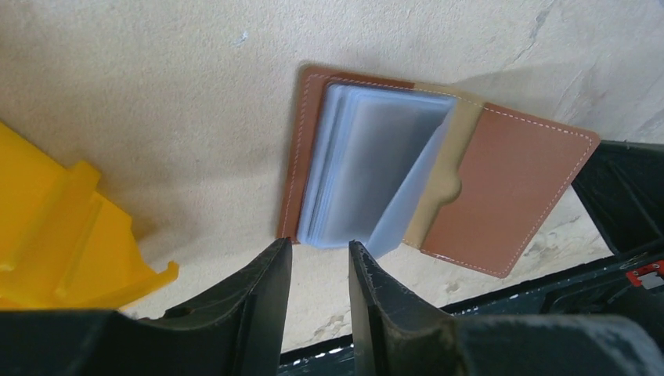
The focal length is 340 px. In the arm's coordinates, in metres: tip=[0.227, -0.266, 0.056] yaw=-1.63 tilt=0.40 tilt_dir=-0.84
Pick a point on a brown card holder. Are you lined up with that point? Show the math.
Brown card holder: pixel (513, 157)
Where the gripper would land: (297, 190)
Error right in the image ≈ 0.120 m
Error up in the image ≈ 0.015 m
Image right, in the arm's axes = (cos(yaw), sin(yaw)) = (cos(-1.63), sin(-1.63)) = (-0.059, -0.998)
Image up, in the arm's axes = (-sin(yaw), cos(yaw)) = (0.998, -0.059)
Move = error right × image right + error up × image up = 0.120 × (-0.059, -0.998) + 0.015 × (0.998, -0.059) = (0.008, -0.121) m
Target = tip + move = (0.227, -0.266) + (0.008, -0.121) = (0.235, -0.387) m
Length of the move = √(0.008² + (-0.121)²) = 0.121 m
Lined up (within 0.02 m)? 0.121 ≥ 0.02, so no
